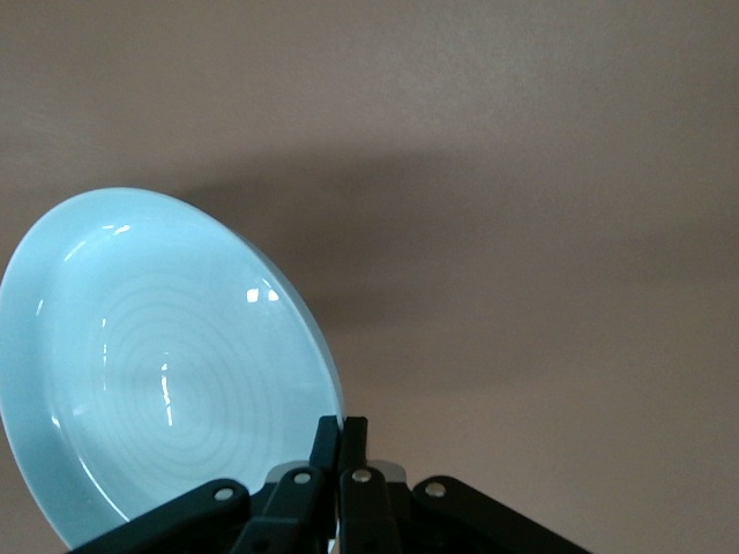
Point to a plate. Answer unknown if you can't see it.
(150,369)
